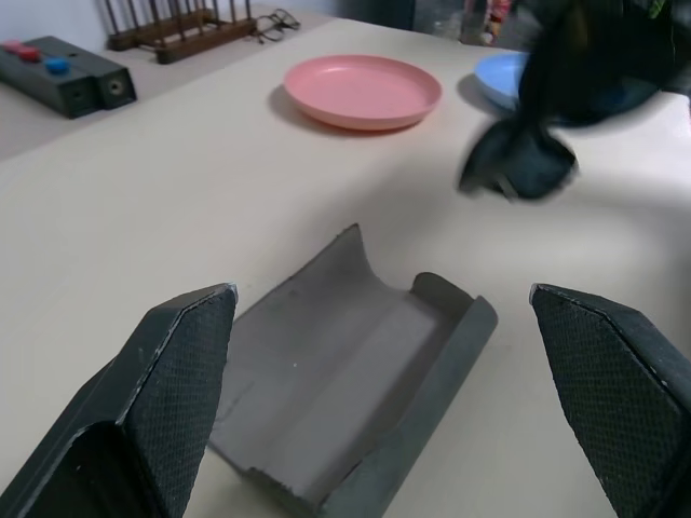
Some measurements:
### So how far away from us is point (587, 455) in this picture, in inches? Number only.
3.1

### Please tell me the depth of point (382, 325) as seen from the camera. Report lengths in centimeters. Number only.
25.3

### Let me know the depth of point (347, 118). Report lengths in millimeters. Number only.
439

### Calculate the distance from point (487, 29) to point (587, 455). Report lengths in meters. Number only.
0.825

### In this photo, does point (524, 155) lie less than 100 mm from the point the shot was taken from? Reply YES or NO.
NO

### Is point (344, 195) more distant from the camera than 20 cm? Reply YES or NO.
YES

